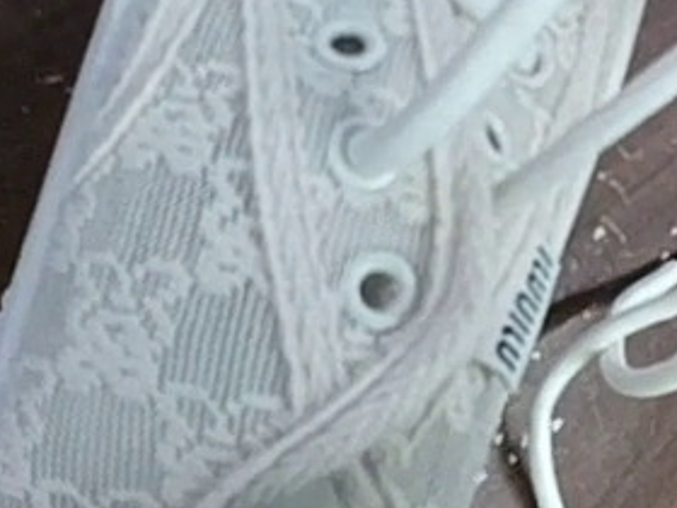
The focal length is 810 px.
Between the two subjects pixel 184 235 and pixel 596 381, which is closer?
pixel 184 235

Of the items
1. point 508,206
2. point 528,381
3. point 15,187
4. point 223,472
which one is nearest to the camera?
point 223,472

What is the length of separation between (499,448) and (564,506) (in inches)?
1.01

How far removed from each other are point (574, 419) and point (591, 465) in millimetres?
14

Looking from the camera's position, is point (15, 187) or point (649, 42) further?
point (649, 42)

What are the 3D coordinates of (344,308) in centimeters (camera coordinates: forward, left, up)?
(8.8, -0.1, -0.6)

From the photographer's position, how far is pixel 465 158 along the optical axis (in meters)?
0.10

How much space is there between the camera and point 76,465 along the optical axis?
86mm

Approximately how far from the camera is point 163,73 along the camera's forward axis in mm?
95

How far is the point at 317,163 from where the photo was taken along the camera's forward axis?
0.298 ft

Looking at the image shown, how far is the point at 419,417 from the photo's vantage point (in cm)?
9.2

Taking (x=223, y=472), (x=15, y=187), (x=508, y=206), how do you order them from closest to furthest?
(x=223, y=472), (x=508, y=206), (x=15, y=187)

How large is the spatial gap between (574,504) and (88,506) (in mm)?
135

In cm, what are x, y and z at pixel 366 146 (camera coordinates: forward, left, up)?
(9.1, -0.3, 1.2)

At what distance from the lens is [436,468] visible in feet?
0.32

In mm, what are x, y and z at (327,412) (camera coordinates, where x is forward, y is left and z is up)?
(85, 1, -17)

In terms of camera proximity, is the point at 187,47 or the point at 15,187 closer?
the point at 187,47

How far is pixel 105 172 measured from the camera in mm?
92

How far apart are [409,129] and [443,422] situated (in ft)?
0.12

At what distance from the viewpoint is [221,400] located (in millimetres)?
85

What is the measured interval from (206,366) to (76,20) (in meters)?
0.09

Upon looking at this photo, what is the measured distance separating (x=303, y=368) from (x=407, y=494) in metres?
0.02

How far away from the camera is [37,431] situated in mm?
87
